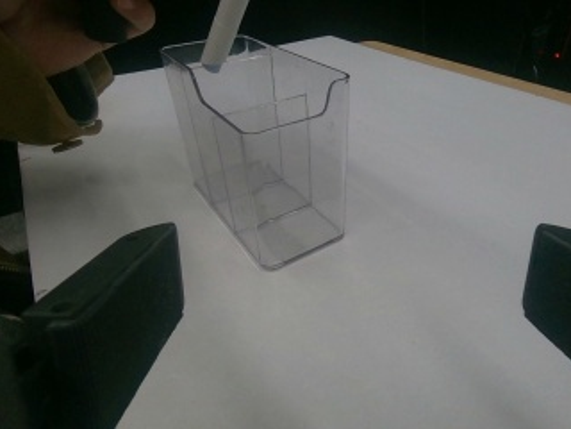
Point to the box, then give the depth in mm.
(x=272, y=159), 187 millimeters
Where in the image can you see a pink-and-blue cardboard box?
I can't answer that: there isn't a pink-and-blue cardboard box in the photo.
